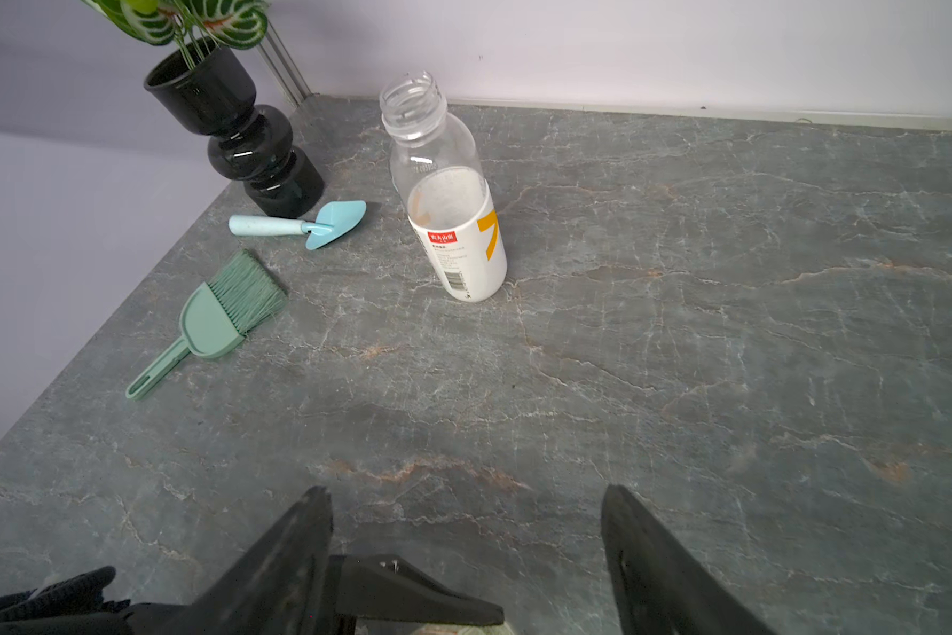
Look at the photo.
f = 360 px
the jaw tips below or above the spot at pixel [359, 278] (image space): below
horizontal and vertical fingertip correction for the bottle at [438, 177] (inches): left 0.8 and up 2.0
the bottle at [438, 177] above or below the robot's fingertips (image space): above
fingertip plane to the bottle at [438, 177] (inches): 7.4
